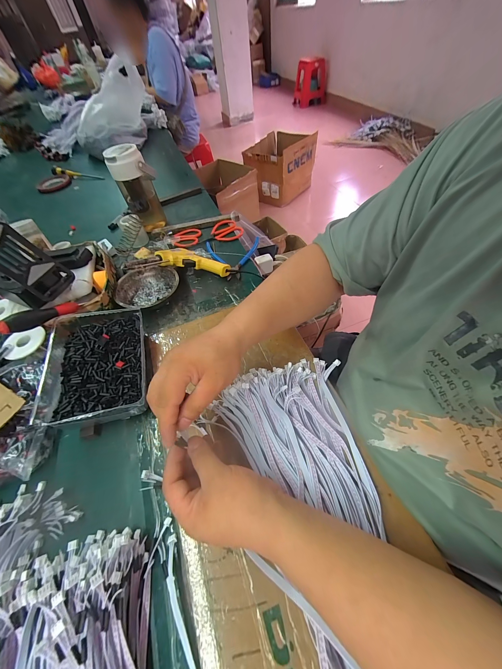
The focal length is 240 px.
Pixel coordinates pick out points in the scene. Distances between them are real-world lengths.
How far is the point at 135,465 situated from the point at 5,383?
0.246 metres

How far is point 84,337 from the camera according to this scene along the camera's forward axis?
0.393 meters

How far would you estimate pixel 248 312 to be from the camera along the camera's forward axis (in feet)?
0.978

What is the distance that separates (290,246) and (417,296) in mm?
901

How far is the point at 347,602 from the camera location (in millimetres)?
183

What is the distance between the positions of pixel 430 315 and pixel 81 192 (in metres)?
1.086

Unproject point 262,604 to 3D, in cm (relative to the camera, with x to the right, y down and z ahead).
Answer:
(1.2, 27.7, 24.5)

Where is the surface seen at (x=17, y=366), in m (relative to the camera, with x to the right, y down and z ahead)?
(-0.370, 0.051, 0.378)

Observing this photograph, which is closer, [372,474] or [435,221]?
[435,221]

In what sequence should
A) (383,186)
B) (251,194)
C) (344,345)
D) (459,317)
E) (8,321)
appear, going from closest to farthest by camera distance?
(459,317) < (8,321) < (344,345) < (251,194) < (383,186)

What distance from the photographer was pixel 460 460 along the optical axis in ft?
0.741

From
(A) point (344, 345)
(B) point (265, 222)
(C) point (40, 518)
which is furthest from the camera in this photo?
(B) point (265, 222)

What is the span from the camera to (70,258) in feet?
1.503

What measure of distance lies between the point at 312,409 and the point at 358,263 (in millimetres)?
205

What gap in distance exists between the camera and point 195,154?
5.570 ft

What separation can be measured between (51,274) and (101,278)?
0.271 ft

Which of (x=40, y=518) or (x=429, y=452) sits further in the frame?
(x=40, y=518)

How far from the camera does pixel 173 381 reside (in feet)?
0.779

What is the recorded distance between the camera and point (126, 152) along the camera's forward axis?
0.525 m

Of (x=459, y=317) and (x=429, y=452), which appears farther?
(x=429, y=452)

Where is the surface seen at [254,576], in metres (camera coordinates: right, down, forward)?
(0.004, 0.262, 0.257)

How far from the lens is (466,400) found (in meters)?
0.217

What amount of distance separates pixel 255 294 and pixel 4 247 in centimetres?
38.3
